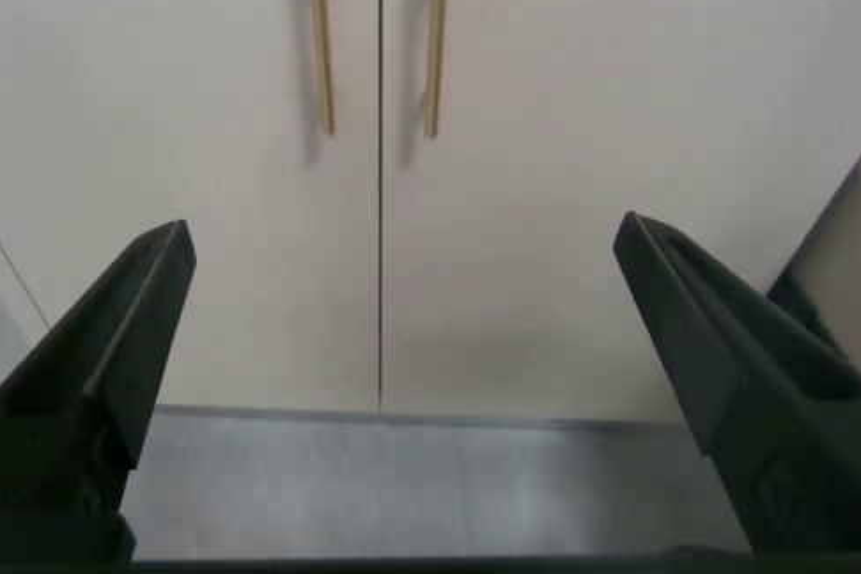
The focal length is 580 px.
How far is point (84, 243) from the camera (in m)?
0.575
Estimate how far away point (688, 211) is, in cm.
52.4
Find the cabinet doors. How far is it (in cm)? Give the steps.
Position in the image: (562, 167)
Endpoints: (383, 178), (844, 178)
Size in the image = 844 - 383 = 461 px
True size ~ 40.0 cm
Depth = focal length * true size / size in the image = 580 * 40.0 / 461 = 50.3 cm
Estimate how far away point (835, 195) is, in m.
0.531
